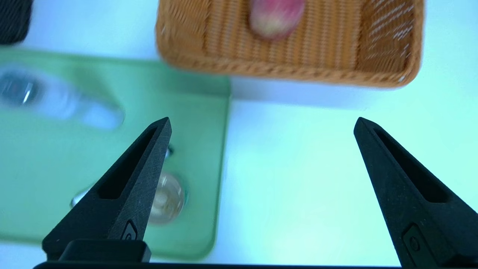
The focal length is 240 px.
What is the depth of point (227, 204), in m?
0.334
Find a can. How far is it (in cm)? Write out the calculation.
Position in the image: (166, 200)
Edges: (162, 224), (175, 177)
Apparent size = sqrt((175 - 162)**2 + (224 - 177)**2) = 49 px
Real size ~ 5.8 cm
Distance from the camera = focal length * real size / apparent size = 240 * 5.8 / 49 = 28.4 cm
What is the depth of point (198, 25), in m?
0.334
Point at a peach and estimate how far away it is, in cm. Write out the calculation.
Position in the image: (276, 17)
Edges: (249, 19), (300, 19)
Apparent size = 300 - 249 = 51 px
Real size ~ 6.5 cm
Distance from the camera = focal length * real size / apparent size = 240 * 6.5 / 51 = 30.6 cm
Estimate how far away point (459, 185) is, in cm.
33.3
